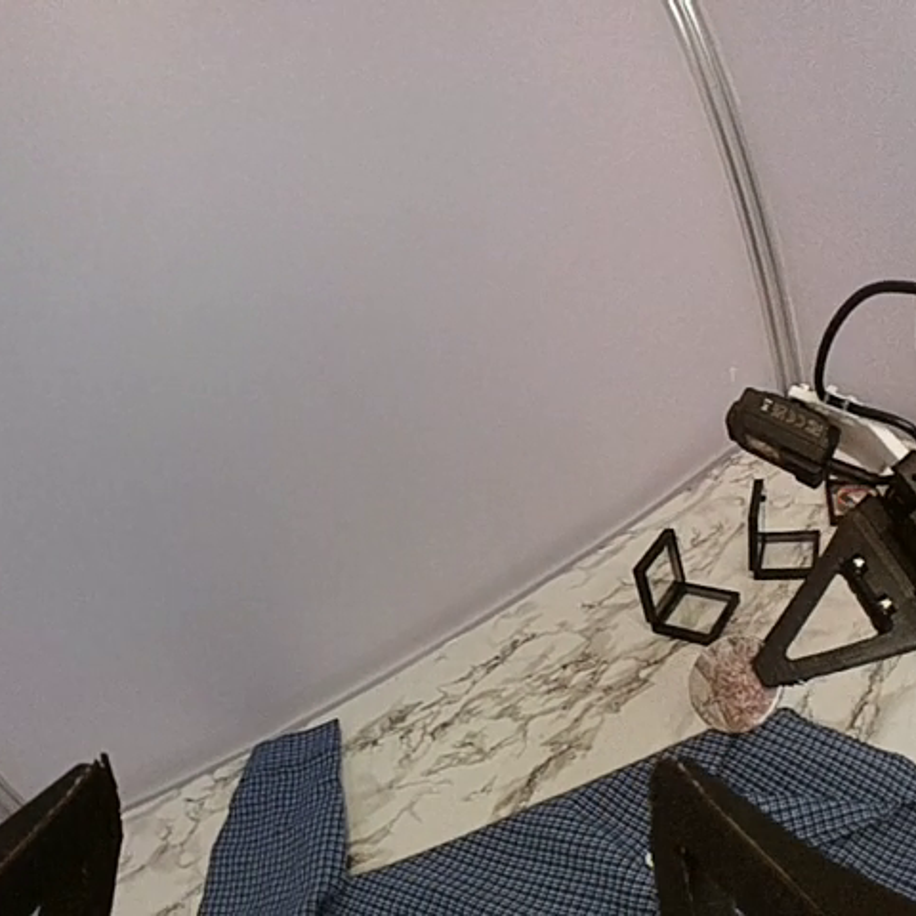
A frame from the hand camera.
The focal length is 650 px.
To bring the garment located at x=853, y=800 to the middle of the view, should the image content be dragged right or left?
A. right
B. left

B.

If the gripper pulled the thin pale round disc located at x=731, y=701 sideways toward itself, which way would the thin pale round disc located at x=731, y=701 slide, right or left, from the camera's view?
A. right
B. left

B.

